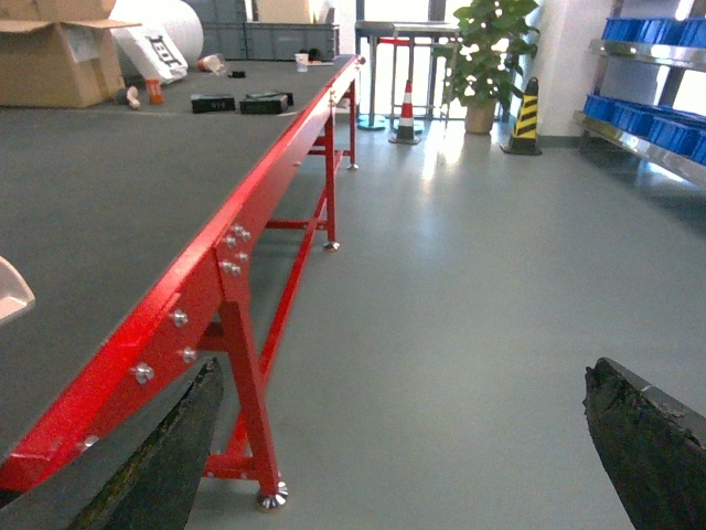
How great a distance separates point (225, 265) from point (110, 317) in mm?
202

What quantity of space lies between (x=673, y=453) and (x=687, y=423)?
0.037ft

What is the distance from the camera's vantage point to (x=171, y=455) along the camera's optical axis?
0.254 ft

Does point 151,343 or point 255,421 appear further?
point 255,421

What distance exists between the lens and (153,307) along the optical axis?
494mm

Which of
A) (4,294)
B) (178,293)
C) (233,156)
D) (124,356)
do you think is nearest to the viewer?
(4,294)

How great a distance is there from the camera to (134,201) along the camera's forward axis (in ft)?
2.536

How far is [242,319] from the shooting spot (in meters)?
0.755

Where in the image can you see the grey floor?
(463, 276)

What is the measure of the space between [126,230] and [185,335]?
0.254 metres

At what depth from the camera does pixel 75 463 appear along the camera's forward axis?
0.222ft

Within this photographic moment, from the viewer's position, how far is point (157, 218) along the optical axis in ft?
2.332

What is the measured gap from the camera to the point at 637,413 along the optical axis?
0.080 metres

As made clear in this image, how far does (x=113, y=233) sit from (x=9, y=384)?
1.055 ft

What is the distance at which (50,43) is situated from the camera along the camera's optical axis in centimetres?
136.7

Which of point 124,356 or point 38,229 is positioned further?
point 38,229

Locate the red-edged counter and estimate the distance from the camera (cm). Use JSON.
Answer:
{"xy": [210, 287], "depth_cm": 61.1}

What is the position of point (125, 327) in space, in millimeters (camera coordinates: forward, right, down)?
(462, -247, 58)

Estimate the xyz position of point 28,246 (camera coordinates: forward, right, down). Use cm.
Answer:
(62.8, -47.6, -3.7)
